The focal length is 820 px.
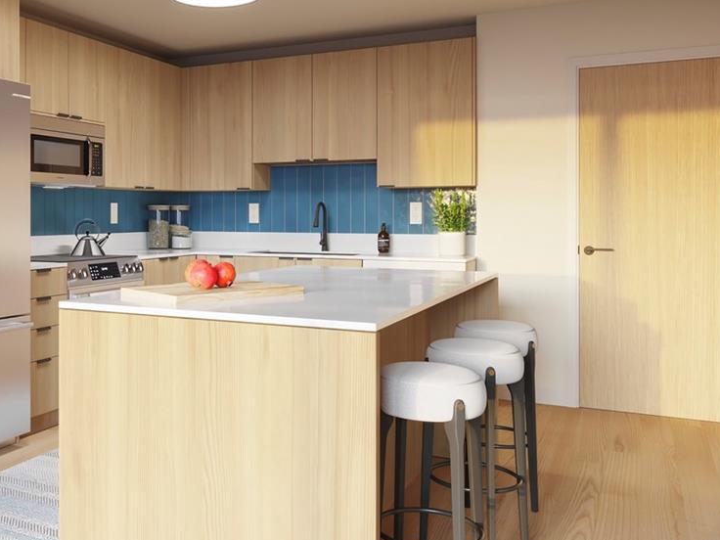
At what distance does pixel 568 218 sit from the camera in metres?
5.14

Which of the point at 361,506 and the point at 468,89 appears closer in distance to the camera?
the point at 361,506

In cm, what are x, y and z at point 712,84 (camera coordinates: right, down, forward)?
(186, -100, 491)

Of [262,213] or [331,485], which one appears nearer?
[331,485]

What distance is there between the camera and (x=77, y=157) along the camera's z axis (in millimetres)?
4665

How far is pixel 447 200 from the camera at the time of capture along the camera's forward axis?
552cm

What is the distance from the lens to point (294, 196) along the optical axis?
20.1 feet

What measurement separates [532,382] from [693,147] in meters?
2.44

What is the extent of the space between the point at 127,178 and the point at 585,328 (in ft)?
9.73

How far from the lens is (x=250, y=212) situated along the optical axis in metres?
6.21

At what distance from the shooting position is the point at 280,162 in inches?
229

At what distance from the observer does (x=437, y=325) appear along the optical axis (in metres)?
4.04

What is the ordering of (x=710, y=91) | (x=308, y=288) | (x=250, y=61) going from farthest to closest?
(x=250, y=61)
(x=710, y=91)
(x=308, y=288)

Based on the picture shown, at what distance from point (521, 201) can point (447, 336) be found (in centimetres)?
148

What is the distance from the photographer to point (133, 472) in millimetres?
2240

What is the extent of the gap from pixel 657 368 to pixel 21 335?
11.6 feet

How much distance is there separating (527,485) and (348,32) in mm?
3540

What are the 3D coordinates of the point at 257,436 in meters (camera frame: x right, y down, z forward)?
(-0.27, 0.43, 2.11)

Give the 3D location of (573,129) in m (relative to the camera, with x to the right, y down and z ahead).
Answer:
(1.20, -0.82, 5.12)

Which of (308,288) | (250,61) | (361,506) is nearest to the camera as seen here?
(361,506)

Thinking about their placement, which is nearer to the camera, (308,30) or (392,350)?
(392,350)

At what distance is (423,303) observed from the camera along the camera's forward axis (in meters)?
2.49

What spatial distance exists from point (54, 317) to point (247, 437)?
96.4 inches
